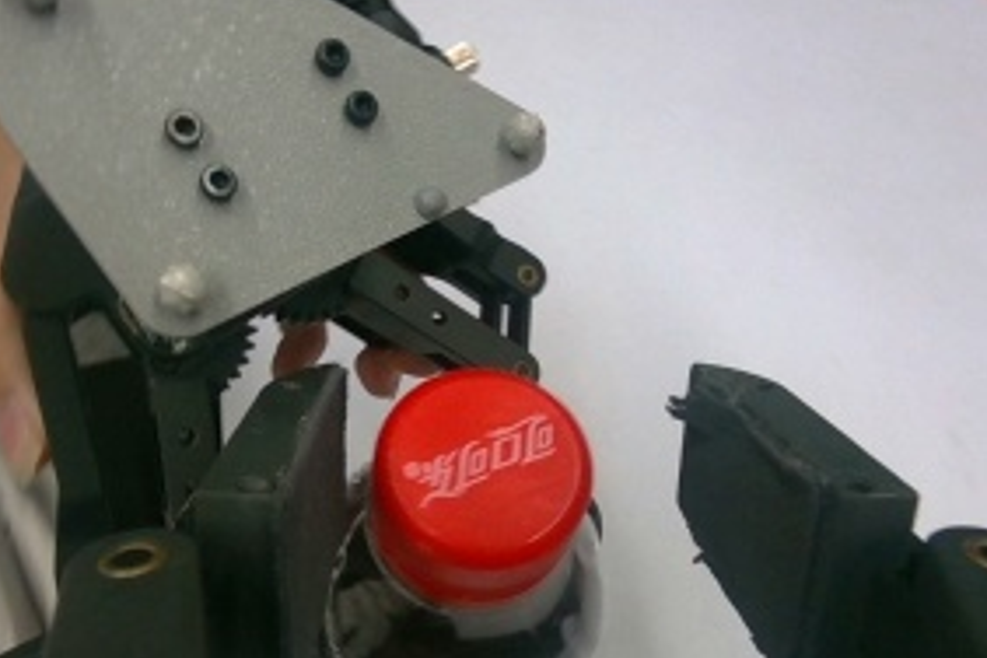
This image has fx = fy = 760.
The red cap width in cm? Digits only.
3.0
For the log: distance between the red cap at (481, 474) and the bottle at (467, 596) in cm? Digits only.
1.9
